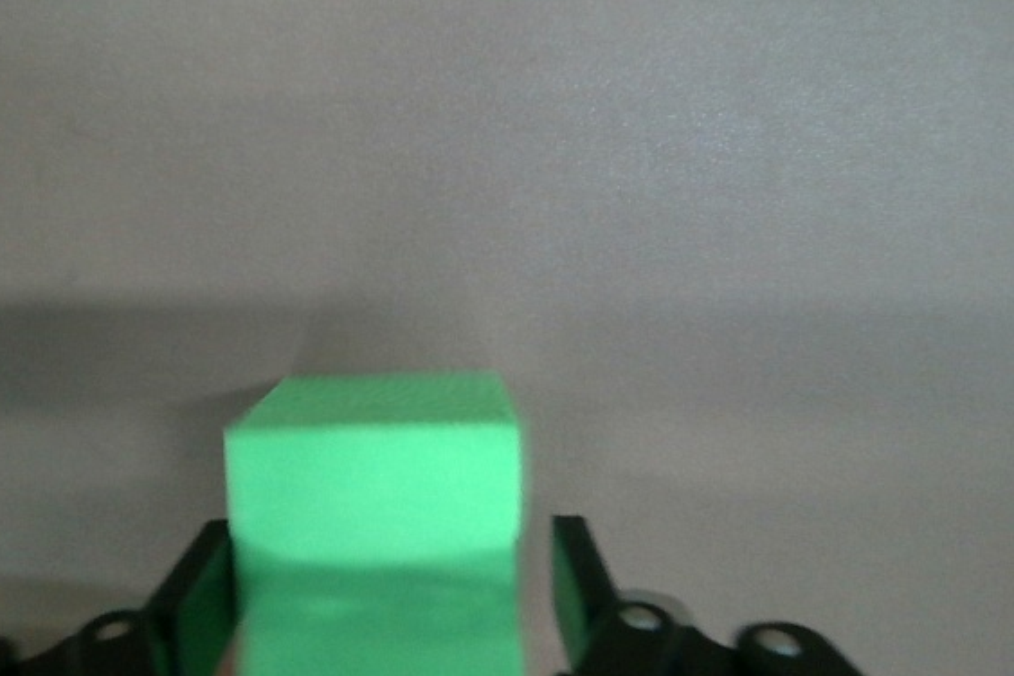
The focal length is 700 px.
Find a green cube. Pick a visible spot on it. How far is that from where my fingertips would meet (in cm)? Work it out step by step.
Where the fingertips would meet: at (396, 543), depth ≈ 16.4 cm
Green cube: at (375, 485), depth ≈ 14.2 cm
Ahead = object depth − fingertip depth = 14.2 − 16.4 = -2.2 cm
Right of the fingertips ≈ -0.3 cm
Down from the fingertips ≈ -2.0 cm
Distance = √(ahead² + right² + down²) = √((-2.2)² + (-0.3)² + (-2.0)²) = 3.0 cm
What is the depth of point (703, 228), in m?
0.198
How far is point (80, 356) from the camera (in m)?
0.196
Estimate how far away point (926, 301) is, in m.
0.201
